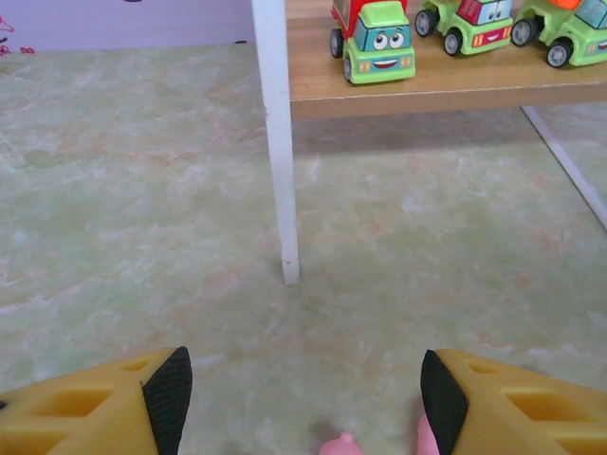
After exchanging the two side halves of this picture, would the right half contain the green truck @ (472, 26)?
No.
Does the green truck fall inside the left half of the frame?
No.
